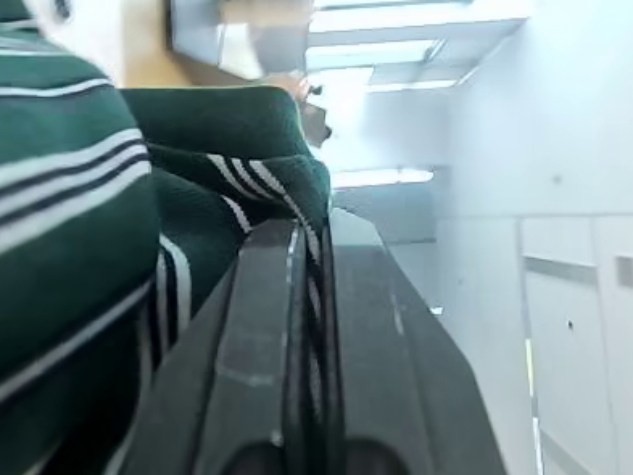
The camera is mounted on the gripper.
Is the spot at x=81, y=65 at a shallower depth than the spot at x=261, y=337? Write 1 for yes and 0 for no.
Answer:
0
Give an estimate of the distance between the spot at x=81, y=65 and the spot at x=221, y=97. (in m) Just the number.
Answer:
0.028
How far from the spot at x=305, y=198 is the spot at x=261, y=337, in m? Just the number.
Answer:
0.041
